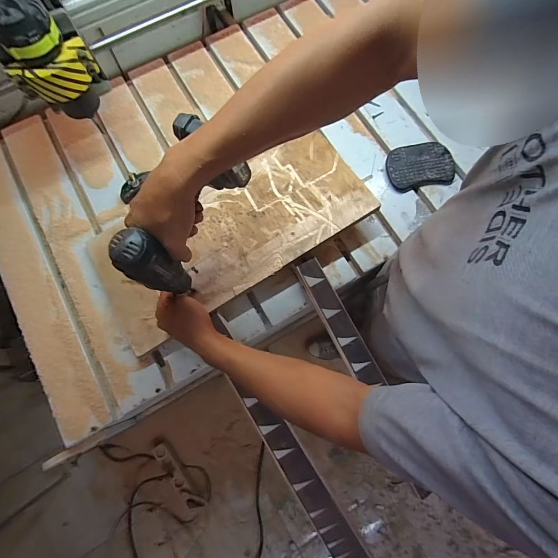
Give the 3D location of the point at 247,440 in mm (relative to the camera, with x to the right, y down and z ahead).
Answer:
(-127, 655, 1276)

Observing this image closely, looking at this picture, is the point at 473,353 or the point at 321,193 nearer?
the point at 473,353

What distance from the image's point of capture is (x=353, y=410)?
0.339m

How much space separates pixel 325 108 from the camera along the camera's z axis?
0.301m

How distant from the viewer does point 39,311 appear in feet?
1.944

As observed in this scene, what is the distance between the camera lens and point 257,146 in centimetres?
31.3

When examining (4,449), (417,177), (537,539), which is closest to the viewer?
(537,539)

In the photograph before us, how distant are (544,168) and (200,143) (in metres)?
0.284

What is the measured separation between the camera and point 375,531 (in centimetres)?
117.2

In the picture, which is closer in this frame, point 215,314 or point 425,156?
point 215,314

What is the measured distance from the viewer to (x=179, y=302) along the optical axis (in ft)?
1.627

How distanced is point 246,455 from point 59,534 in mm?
737

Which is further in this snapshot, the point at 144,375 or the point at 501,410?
the point at 144,375

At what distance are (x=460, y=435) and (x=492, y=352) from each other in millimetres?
67

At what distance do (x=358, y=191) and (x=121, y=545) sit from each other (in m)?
1.503

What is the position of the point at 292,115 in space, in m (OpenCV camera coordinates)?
(0.012, -0.155, 0.297)

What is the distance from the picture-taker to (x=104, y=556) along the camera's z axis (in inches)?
45.82

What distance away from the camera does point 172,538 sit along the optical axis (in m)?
1.189

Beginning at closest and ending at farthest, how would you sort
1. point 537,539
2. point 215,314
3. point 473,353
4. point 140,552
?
point 537,539 → point 473,353 → point 215,314 → point 140,552

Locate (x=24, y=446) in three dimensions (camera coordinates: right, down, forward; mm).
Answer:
(-1058, 694, 1303)

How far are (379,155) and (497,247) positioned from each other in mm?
503

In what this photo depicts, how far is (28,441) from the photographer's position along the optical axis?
1.310 metres

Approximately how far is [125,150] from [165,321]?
1.402 ft
